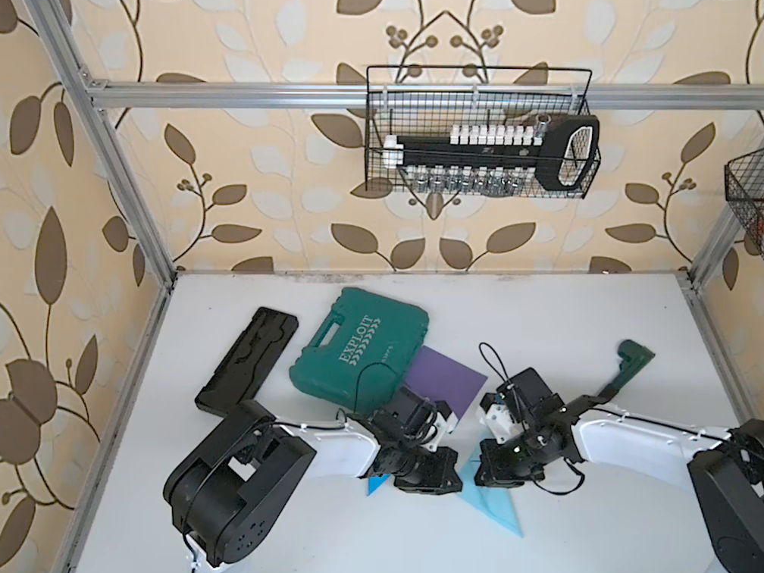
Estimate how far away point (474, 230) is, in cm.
118.3
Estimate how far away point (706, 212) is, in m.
1.142
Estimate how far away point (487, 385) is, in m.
1.048
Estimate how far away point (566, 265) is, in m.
1.248
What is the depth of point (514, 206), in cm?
114.0
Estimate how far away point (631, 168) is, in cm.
106.4
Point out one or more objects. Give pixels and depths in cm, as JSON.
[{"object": "green plastic tool case", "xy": [362, 354], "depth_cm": 103.6}, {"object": "black socket set holder", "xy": [557, 151], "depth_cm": 85.6}, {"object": "black foam tool tray", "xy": [237, 381], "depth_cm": 103.6}]
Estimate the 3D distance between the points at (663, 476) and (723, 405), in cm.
56.7
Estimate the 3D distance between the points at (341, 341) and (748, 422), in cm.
69.3
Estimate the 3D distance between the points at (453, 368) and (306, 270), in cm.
41.9
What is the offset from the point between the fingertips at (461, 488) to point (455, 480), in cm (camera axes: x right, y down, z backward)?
-1.0, -1.8, 1.5
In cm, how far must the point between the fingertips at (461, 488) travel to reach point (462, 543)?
8.7
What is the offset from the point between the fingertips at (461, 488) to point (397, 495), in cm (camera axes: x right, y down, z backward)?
-10.4, 0.1, 3.5
